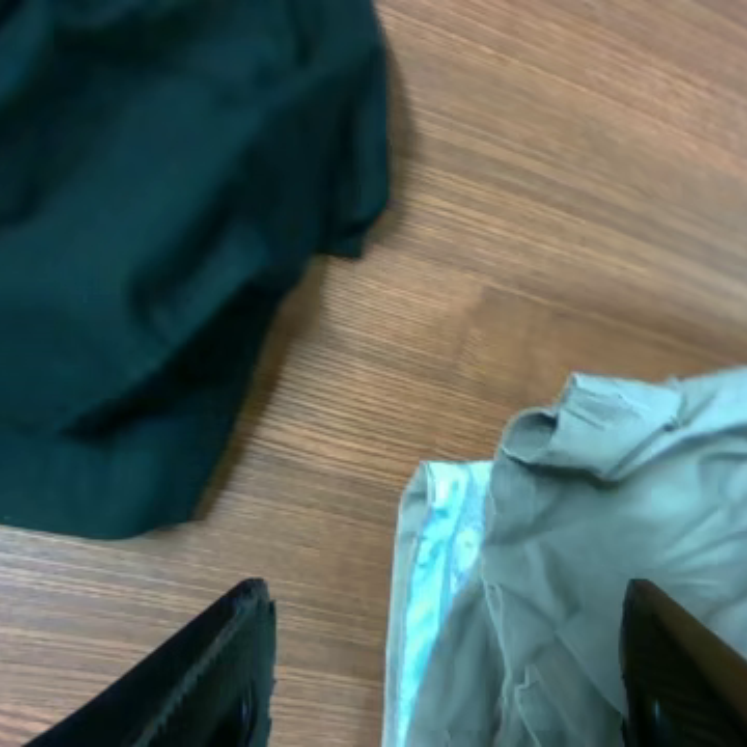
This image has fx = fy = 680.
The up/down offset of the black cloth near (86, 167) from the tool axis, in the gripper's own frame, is 3.9 centimeters up.
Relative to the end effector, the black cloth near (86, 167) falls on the left.
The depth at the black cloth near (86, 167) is 20.5 centimeters.
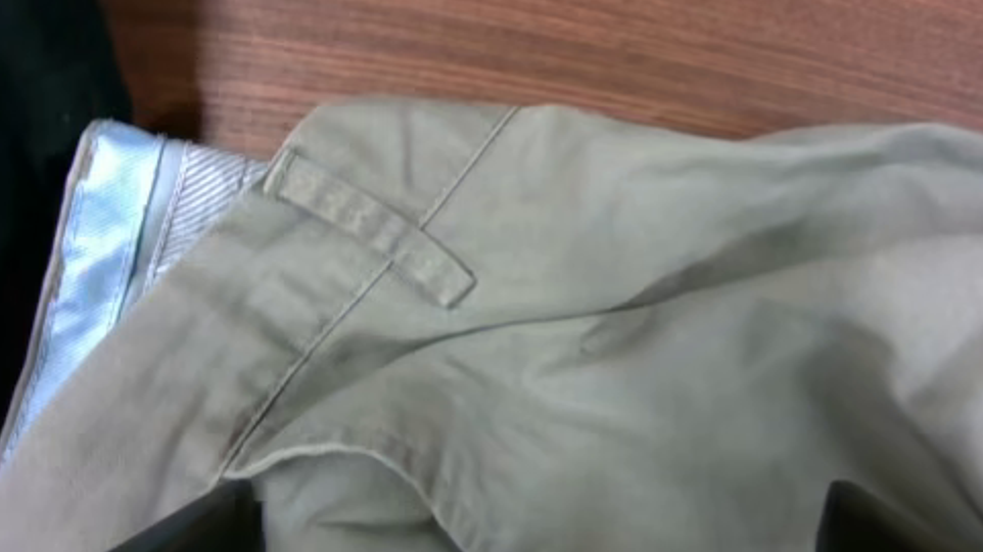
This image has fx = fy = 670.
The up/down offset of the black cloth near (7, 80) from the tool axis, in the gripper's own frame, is 4.9 centimeters up.
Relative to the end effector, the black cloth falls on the left.
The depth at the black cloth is 13.8 centimeters.
